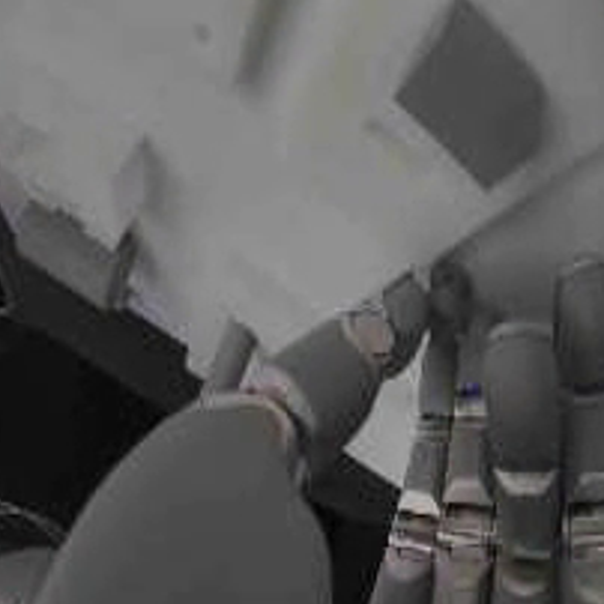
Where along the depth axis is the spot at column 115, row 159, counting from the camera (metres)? Around 0.139 m.
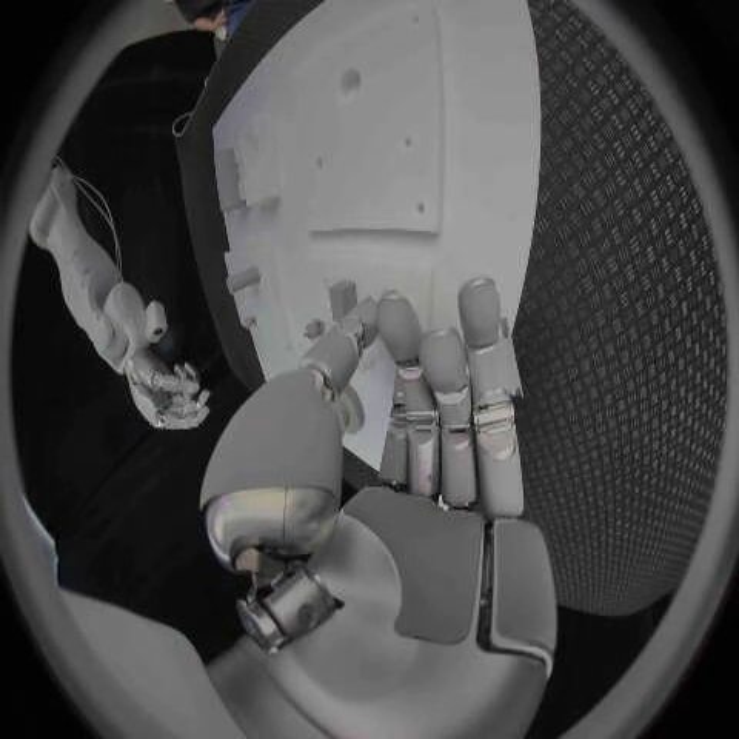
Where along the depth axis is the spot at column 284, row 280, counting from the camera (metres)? Around 0.209 m.
